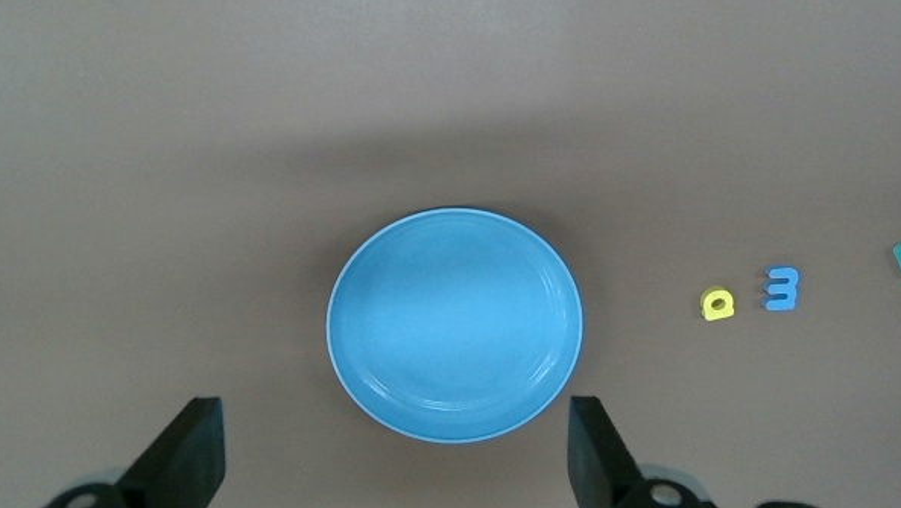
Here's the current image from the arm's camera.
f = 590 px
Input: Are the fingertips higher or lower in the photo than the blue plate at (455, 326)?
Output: In the photo, the fingertips appear lower than the blue plate at (455, 326).
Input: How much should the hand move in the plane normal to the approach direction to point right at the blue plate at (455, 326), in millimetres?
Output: You'd move 26 mm to the right and 76 mm down.
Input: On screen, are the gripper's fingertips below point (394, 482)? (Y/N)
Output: N.
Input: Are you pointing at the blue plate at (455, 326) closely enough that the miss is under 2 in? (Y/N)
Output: N
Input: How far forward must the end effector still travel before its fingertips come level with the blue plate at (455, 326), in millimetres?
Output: 304 mm ahead.
